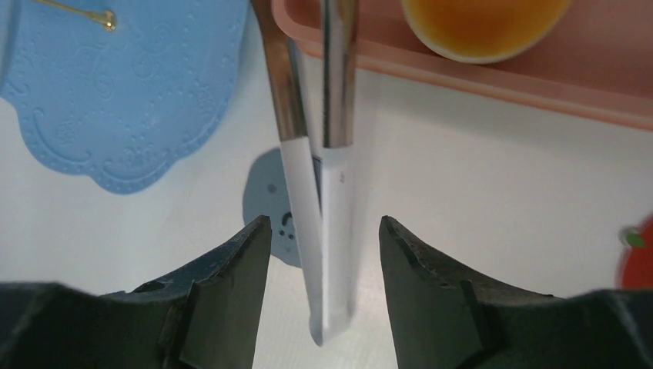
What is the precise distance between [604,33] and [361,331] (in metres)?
0.23

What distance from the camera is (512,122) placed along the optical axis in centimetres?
18.6

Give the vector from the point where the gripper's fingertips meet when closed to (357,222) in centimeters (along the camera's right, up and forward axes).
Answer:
(2.1, -0.9, 7.8)

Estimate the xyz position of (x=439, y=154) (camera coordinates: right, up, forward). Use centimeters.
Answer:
(6.7, 1.8, 20.1)

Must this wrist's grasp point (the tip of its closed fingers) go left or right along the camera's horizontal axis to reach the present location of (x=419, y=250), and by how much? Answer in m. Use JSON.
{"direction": "right", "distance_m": 0.029}

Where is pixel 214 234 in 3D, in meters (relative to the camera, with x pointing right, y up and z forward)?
(-0.093, -0.040, 0.267)

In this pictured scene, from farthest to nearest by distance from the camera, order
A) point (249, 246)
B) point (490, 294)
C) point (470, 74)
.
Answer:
1. point (470, 74)
2. point (249, 246)
3. point (490, 294)

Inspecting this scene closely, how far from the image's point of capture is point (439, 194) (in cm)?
20.7

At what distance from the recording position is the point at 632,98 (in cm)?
13.9

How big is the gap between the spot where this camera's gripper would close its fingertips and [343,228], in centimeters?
5.7

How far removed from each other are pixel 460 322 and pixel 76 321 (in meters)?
0.06

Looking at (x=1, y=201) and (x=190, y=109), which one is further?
(x=1, y=201)

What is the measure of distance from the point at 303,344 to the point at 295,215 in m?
0.11

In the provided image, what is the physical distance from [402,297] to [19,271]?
44.6cm

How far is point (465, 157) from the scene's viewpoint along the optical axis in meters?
0.20

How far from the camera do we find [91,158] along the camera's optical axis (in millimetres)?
274

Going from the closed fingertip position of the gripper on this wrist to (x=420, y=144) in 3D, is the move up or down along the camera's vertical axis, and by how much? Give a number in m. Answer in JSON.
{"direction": "up", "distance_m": 0.042}

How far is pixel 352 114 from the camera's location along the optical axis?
6.86 inches

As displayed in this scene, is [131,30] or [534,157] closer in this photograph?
[534,157]

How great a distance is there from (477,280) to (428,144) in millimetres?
134

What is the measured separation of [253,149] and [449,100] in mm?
135

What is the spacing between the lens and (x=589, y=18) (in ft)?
0.50

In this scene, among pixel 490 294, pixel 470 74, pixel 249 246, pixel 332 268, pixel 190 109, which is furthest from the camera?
pixel 190 109

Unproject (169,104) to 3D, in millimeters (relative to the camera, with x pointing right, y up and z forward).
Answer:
(-120, 60, 247)

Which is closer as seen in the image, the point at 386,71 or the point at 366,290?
the point at 386,71

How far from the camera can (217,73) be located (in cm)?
22.4

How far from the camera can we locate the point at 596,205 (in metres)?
0.18
